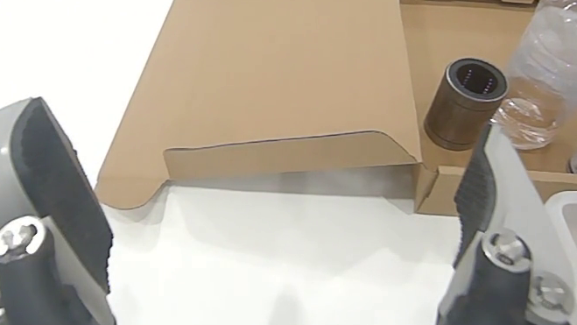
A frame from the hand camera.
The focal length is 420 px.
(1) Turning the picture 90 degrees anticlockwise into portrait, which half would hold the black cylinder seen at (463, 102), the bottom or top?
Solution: Top.
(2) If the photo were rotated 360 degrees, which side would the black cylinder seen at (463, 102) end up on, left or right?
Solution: Right.
